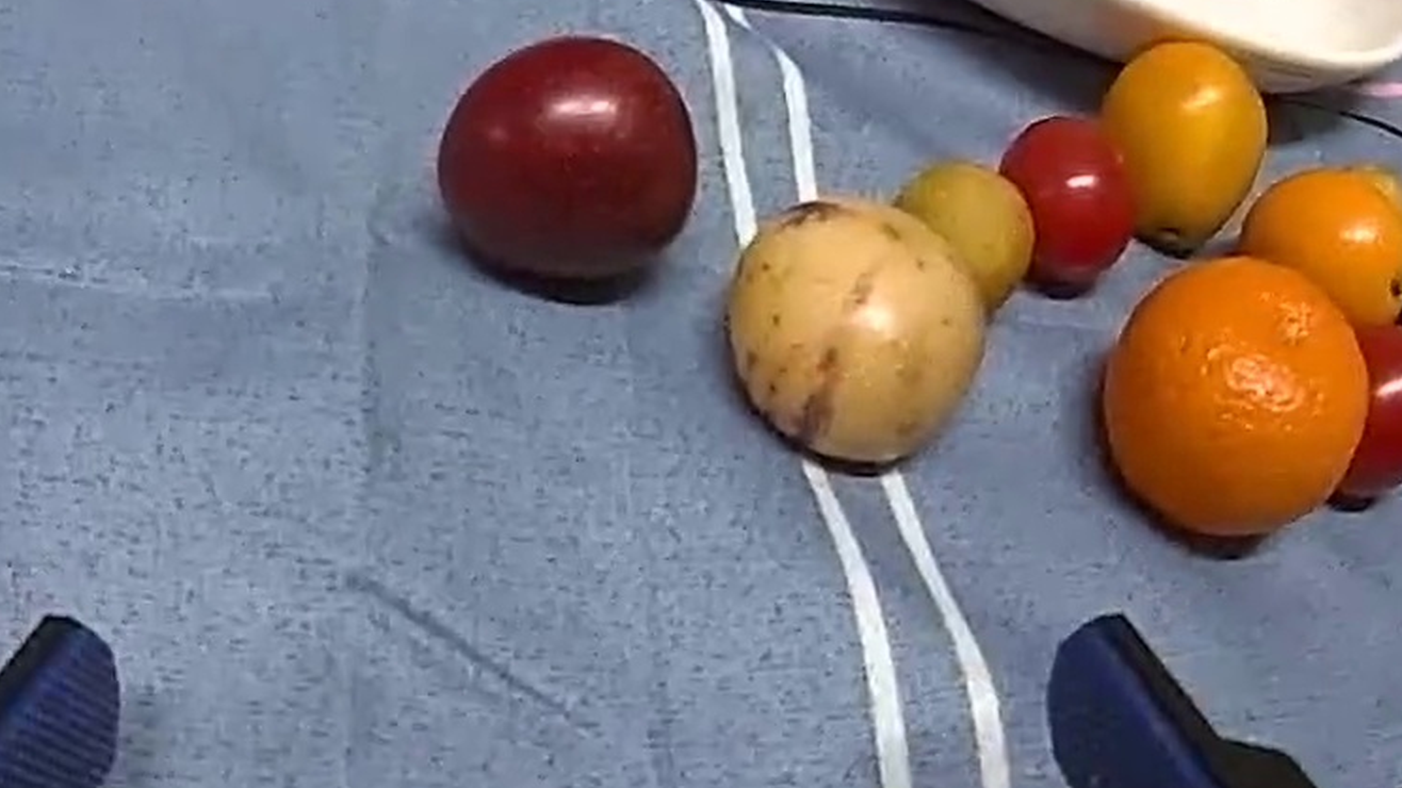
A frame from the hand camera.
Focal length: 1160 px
Quick one: in the image, is the dark red round plum at 566,159 down or up from the big orange at 1235,394?
a. up
b. down
a.
On screen, must the dark red round plum at 566,159 move down or up to reach the tan round fruit at 858,328?
a. down
b. up
a.
in the image, relative to the dark red round plum at 566,159, is the tan round fruit at 858,328 left or right?
a. left
b. right
b.
